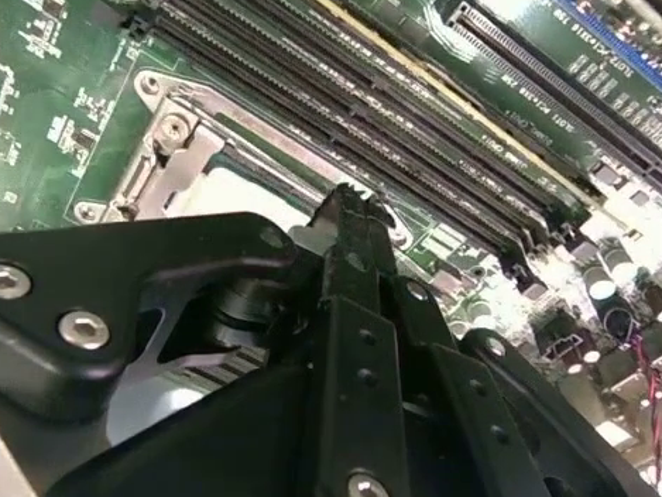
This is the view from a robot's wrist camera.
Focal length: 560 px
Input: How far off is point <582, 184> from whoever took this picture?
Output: Roughly 6.6 inches.
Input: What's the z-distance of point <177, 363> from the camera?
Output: Roughly 4.1 inches.
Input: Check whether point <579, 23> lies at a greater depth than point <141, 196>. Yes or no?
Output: No.
